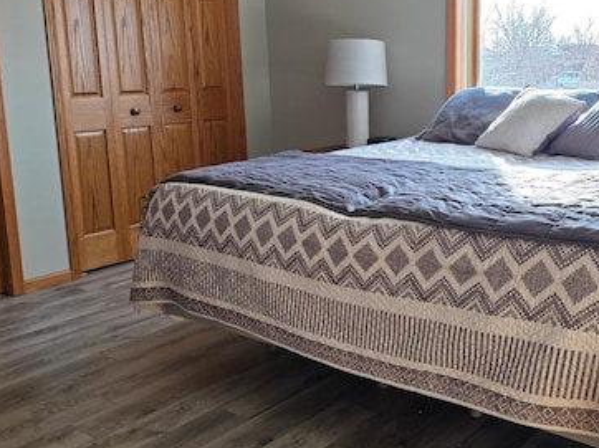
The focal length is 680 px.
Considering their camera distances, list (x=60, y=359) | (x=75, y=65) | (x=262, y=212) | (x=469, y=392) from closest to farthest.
(x=469, y=392), (x=262, y=212), (x=60, y=359), (x=75, y=65)

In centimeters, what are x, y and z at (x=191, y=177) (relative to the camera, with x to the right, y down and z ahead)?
(-39, -17, 250)

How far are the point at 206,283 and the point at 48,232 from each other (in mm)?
1760

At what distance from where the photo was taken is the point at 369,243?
6.19ft

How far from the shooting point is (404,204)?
6.22ft

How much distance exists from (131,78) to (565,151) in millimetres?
2502

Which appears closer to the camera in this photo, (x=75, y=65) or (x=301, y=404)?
(x=301, y=404)

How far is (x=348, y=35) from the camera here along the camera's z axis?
422 cm

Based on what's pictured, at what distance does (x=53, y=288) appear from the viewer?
3.79 meters

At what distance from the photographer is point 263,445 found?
2113 millimetres

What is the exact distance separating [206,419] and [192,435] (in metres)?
0.10

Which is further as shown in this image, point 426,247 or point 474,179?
point 474,179

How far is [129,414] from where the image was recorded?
7.75ft

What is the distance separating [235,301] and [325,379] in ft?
1.62

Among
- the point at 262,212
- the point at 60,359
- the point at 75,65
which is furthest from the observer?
the point at 75,65

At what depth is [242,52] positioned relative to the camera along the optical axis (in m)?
4.54

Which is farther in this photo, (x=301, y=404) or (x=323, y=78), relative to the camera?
(x=323, y=78)

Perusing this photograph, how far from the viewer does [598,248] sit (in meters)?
1.49

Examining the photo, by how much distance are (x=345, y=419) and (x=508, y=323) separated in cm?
82

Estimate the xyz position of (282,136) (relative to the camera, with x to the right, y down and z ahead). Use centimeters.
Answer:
(-12, -61, 477)

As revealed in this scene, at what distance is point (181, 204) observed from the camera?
8.02ft

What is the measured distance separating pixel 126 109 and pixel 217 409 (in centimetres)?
225

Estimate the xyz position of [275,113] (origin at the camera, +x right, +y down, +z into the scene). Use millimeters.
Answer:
(-161, -773, 4756)
